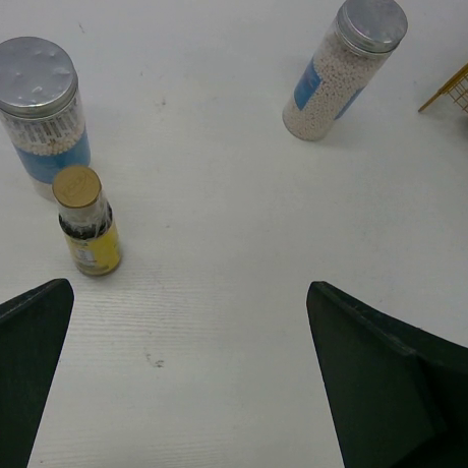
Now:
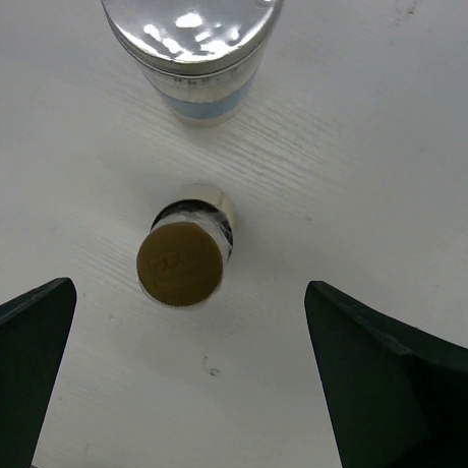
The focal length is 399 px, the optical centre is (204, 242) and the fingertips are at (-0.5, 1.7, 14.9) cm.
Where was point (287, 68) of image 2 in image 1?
[111, 150]
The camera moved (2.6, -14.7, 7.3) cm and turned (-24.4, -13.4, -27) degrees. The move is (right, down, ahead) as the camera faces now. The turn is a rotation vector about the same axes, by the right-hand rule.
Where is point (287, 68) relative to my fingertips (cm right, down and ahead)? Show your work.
Match in image 1: (111, 150)
Lens distortion: small
With the camera's turn undone = (111, 150) rotated by (24.4, 13.4, 27) degrees = (303, -73)
Parallax in y = -73 - 68 = -141 px
Pixels from centre = -73 - 242 = -315 px
Depth = (focal length * move down - pixels from centre * move ahead) / parallax = (399 * (-14.7) - (-315) * 7.3) / (-141) = (-5865.3 - (-2299.5)) / (-141) = -3565.8 / (-141) = 25.3 cm
Right of the camera = (x - centre x) * depth / focal length = (287 - 204) * 25.3 / 399 = 5.3 cm
Down from the camera = (y - centre y) * depth / focal length = (68 - 242) * 25.3 / 399 = -11.0 cm
Offset = (right, down, depth) - fingertips = (5.3, -11.0, 25.3) - (-0.5, 1.7, 14.9) = (5.8, -12.7, 10.4) cm
If I closed now, would that point be between the fingertips? no
